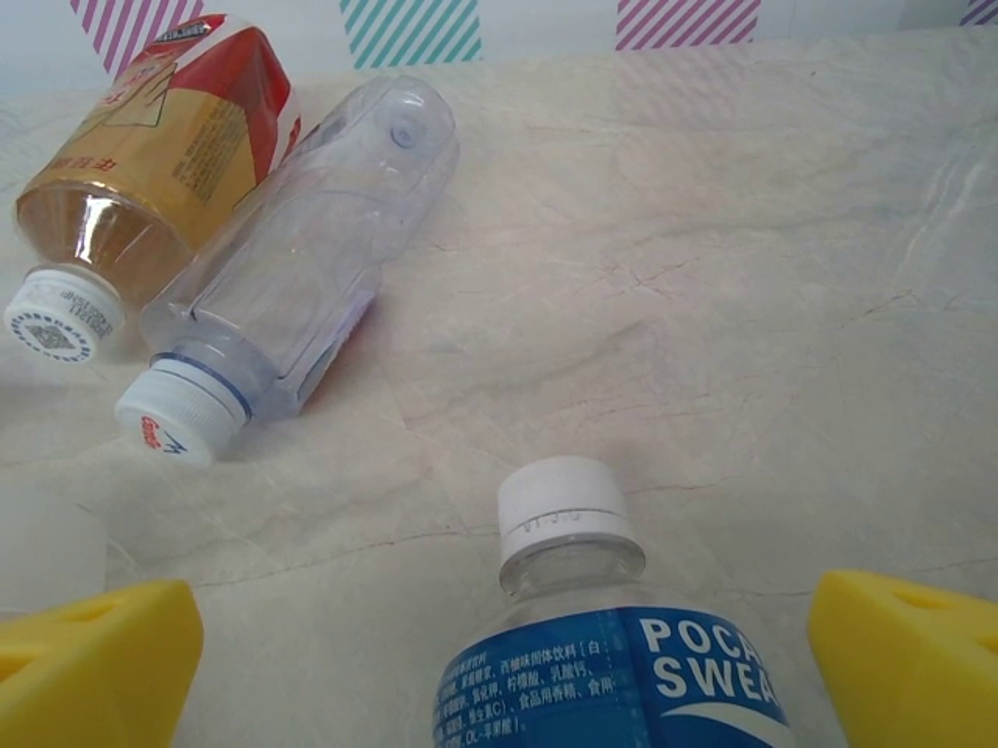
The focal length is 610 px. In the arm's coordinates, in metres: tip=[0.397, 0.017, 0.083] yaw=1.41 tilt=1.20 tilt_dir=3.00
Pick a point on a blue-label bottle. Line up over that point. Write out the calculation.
Blue-label bottle: at (624, 663)
Where the gripper would land: (507, 643)
Gap right in the picture ≈ 0.018 m
Gap up in the picture ≈ -0.005 m
Picture right, in the arm's axes = (cos(yaw), sin(yaw)) = (cos(1.41), sin(1.41)) = (0.160, 0.987)
Picture up, in the arm's axes = (-sin(yaw), cos(yaw)) = (-0.987, 0.160)
Move = gap right · picture right + gap up · picture up = 0.018 · (0.160, 0.987) + (-0.005) · (-0.987, 0.160) = (0.008, 0.017) m
Target = tip + move = (0.397, 0.017) + (0.008, 0.017) = (0.405, 0.034) m
Distance to move = √(0.008² + 0.017²) = 0.019 m
Already lined up (within 0.02 m)? 0.019 < 0.02, so yes
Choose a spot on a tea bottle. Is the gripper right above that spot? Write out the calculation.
Tea bottle: at (156, 156)
Where the gripper would land: (507, 643)
Gap right in the picture ≈ -0.127 m
Gap up in the picture ≈ 0.177 m
Picture right, in the arm's axes = (cos(yaw), sin(yaw)) = (cos(1.41), sin(1.41)) = (0.160, 0.987)
Picture up, in the arm's axes = (-sin(yaw), cos(yaw)) = (-0.987, 0.160)
Move = gap right · picture right + gap up · picture up = -0.127 · (0.160, 0.987) + 0.177 · (-0.987, 0.160) = (-0.195, -0.097) m
Target = tip + move = (0.397, 0.017) + (-0.195, -0.097) = (0.202, -0.080) m
Distance to move = √((-0.195)² + (-0.097)²) = 0.218 m
Lined up (within 0.02 m)? 0.218 ≥ 0.02, so no
